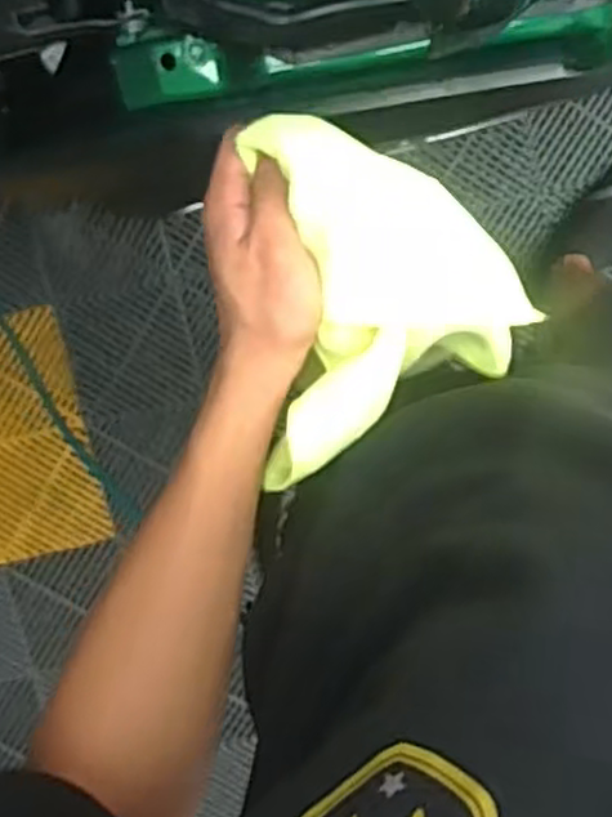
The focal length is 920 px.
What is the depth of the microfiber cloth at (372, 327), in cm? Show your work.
Edge pixels: (283, 113), (283, 492)
True span: about 20.9 cm
Span in pixels = 492 - 113 = 379 px
Distance = focal length * true span / span in pixels = 920 * 20.9 / 379 = 50.7 cm
